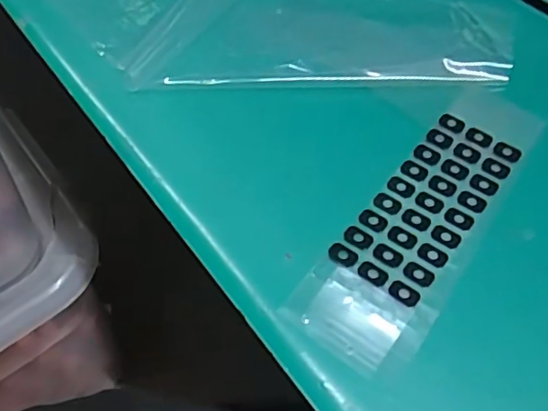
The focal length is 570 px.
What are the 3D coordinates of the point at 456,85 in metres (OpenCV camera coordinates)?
(0.087, -0.057, 0.271)

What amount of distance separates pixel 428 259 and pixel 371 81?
98mm

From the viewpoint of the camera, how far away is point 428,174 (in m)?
0.240

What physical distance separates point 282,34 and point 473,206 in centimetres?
13.8

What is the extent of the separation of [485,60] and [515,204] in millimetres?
85

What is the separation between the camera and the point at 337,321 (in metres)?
0.200

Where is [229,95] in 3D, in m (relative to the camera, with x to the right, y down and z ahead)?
(-0.022, -0.053, 0.276)

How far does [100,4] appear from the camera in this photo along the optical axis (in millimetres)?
326

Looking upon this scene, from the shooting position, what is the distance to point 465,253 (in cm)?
21.7

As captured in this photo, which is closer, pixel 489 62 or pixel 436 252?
pixel 436 252

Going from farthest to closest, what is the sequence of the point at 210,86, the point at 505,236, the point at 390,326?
the point at 210,86 → the point at 505,236 → the point at 390,326

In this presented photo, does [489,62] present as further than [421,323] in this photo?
Yes

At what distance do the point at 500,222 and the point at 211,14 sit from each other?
0.188m

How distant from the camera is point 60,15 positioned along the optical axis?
0.325 meters

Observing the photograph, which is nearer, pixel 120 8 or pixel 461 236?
pixel 461 236

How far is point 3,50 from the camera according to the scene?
62.0cm

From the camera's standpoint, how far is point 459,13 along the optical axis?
30.6 cm

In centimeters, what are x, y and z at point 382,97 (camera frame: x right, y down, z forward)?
(5.3, -5.3, 27.6)

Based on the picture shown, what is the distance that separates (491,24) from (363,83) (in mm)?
84

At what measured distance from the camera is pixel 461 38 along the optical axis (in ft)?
0.942

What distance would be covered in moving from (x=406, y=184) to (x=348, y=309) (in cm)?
6.4

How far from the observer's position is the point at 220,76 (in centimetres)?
27.4

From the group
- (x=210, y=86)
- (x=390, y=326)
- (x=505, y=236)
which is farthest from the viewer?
(x=210, y=86)
